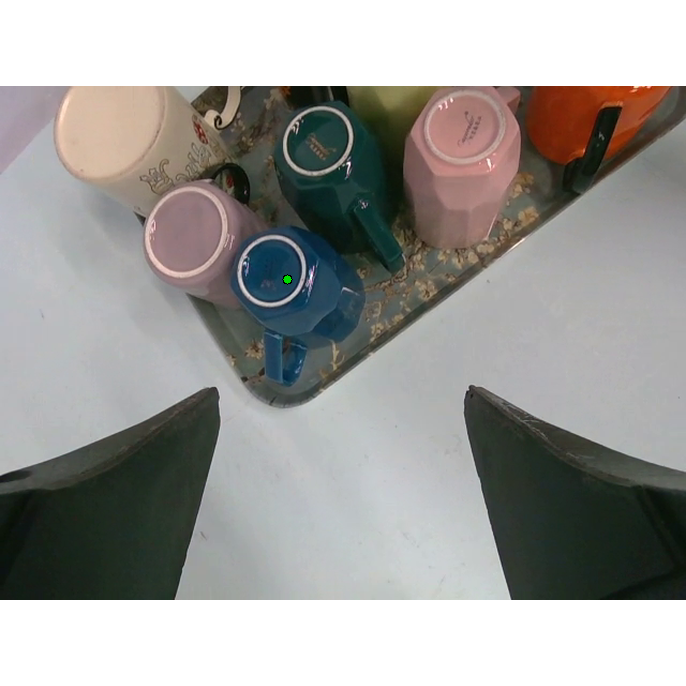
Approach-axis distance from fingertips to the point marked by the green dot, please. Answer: approx. 120 mm
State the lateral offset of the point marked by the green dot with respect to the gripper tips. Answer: left by 35 mm
